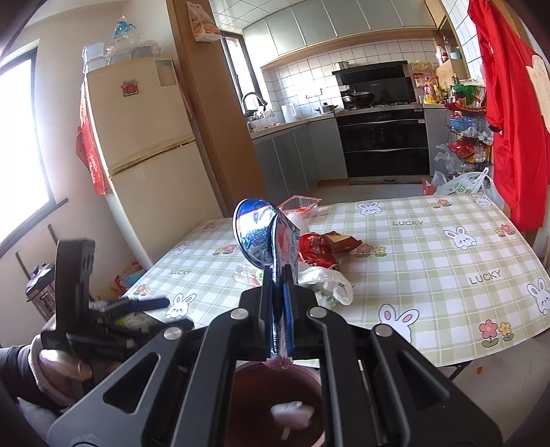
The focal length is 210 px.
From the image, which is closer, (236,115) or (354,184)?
(236,115)

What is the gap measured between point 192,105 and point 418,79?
232.1cm

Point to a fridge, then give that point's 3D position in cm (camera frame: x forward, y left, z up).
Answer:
(138, 138), at (71.4, 58.5, 35.1)

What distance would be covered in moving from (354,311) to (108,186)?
3.292 ft

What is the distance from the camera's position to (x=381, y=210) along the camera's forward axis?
623 mm

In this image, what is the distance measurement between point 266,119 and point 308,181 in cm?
107.4

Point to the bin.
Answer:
(248, 395)

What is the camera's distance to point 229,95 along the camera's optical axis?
1.05 m

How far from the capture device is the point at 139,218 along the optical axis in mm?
758

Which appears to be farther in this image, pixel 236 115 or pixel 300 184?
pixel 300 184

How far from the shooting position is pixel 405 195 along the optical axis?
5.410 ft

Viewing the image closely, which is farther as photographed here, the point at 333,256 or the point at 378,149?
the point at 378,149

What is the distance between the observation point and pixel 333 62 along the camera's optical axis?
79.42 inches

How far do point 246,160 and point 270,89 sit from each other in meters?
1.97

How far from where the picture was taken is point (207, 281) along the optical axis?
21.43 inches

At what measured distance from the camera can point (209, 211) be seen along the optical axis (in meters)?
1.06

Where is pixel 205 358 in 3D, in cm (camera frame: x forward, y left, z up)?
(5.2, 2.1, -4.2)

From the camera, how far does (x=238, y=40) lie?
2098mm

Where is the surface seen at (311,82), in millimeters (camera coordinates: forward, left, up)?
(2306, -474, 1791)
